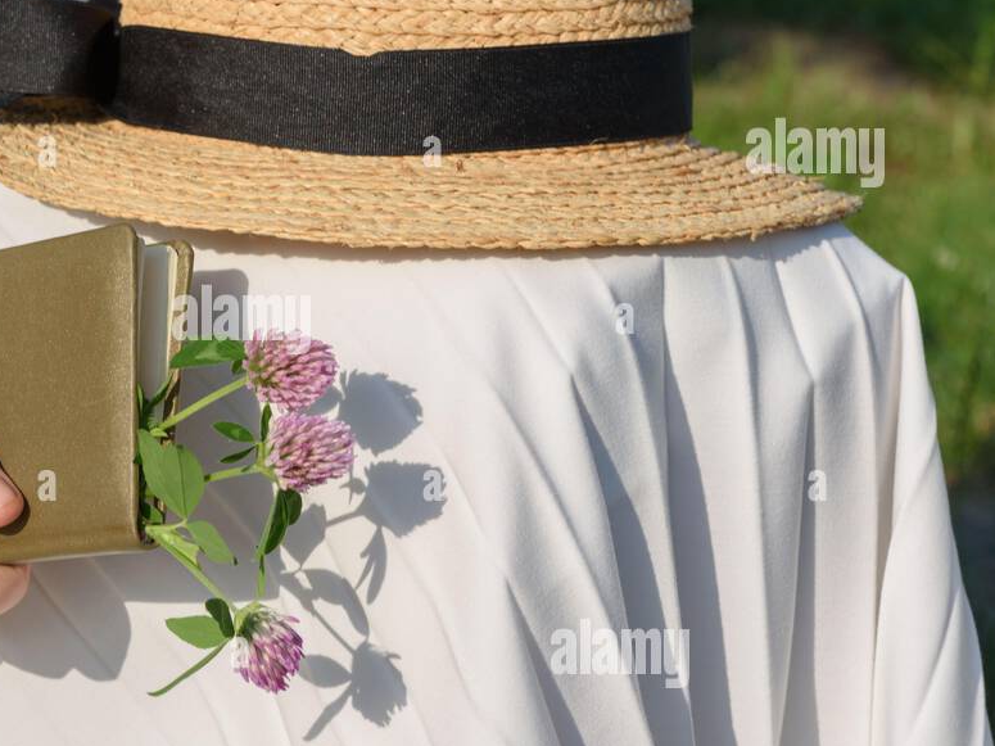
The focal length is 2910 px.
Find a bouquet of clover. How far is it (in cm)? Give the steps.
Location: (258, 456)
Edges: (235, 670), (258, 333)
Size in the image = sqrt((258 - 235)**2 + (670 - 333)**2) = 338 px
True size ~ 10.4 cm
Distance = focal length * true size / size in the image = 2910 * 10.4 / 338 = 89.5 cm
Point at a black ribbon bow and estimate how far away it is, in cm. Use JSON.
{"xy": [140, 69], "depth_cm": 102.8}
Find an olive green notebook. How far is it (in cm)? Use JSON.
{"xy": [39, 373], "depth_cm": 91.6}
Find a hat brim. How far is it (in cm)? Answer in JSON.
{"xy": [392, 189], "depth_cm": 94.6}
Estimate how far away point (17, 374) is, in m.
0.92
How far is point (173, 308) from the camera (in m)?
0.91
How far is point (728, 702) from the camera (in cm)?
98.1
